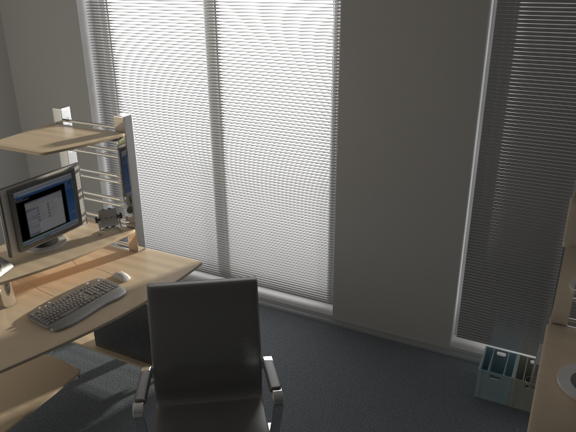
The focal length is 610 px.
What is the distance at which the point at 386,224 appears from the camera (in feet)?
12.4

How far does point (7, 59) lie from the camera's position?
472 centimetres

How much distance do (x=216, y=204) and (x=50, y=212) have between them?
1381 millimetres

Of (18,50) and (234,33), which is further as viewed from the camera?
(18,50)

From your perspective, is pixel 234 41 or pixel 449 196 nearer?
pixel 449 196

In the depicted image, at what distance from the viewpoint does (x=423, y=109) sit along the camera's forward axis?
3430 millimetres

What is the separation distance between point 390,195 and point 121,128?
164 cm

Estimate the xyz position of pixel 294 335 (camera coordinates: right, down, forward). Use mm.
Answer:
(45, 809, 4101)

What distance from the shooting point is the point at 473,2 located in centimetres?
312

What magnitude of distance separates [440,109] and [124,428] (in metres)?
2.47

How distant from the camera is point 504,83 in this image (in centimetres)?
326

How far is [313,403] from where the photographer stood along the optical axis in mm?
3486

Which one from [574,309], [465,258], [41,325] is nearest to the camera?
[41,325]

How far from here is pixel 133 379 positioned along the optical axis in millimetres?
3675

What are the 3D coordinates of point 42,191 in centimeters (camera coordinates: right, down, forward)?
(-131, -13, 320)

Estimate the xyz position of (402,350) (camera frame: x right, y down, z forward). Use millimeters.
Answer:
(736, 867, 3953)

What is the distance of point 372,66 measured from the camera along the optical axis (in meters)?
3.47

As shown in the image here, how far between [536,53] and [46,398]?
3082 mm

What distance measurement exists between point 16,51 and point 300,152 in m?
2.48

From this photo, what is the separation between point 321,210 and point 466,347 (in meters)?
1.27

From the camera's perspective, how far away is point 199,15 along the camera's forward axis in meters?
4.05

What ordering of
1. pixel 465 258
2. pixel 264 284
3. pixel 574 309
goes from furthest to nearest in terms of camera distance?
pixel 264 284
pixel 465 258
pixel 574 309
